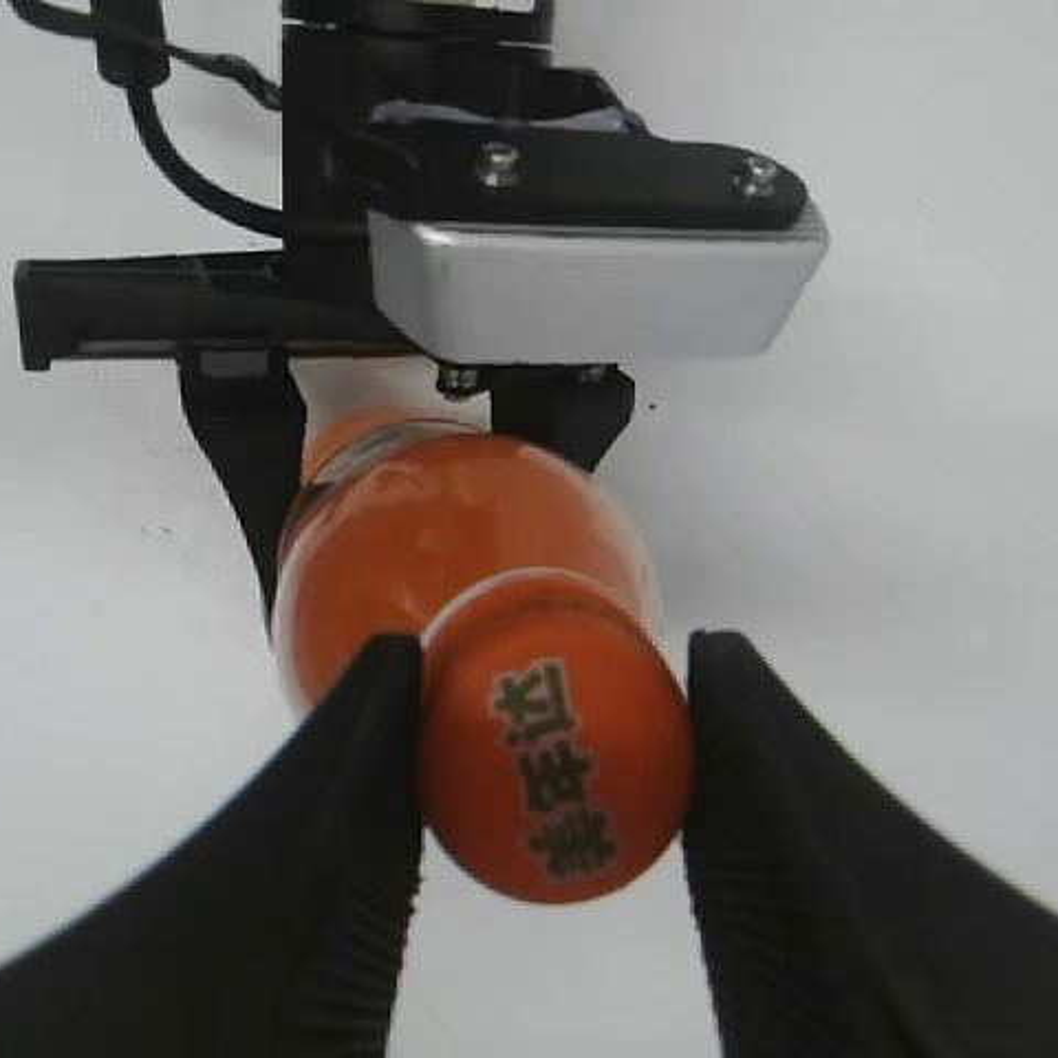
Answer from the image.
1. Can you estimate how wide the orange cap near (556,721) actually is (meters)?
Roughly 0.027 m.
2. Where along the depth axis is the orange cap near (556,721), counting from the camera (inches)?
4.1 in or so.
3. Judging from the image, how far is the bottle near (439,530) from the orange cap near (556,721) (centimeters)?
My estimate is 5.4 cm.
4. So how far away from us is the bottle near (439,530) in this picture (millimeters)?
The camera is 152 mm from the bottle near (439,530).
